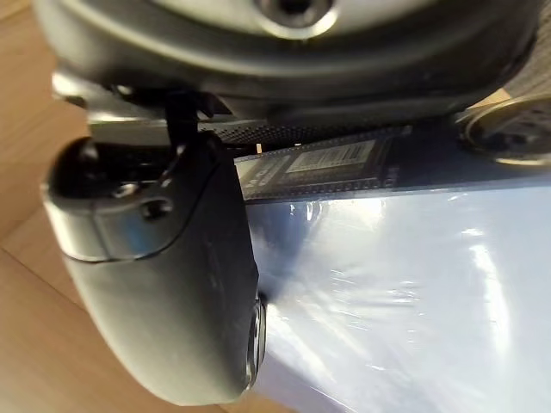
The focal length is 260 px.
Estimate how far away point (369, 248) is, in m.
0.075
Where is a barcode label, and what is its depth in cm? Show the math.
Pixel: (353, 154)
Edge pixels: (291, 164), (370, 151)
Apparent size = sqrt((370 - 291)^2 + (164 - 151)^2) = 80 px
Actual size: about 2.8 cm
Depth = focal length * actual size / apparent size = 260 * 2.8 / 80 = 9.1 cm
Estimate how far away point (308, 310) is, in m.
0.099
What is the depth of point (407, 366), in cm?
9.5
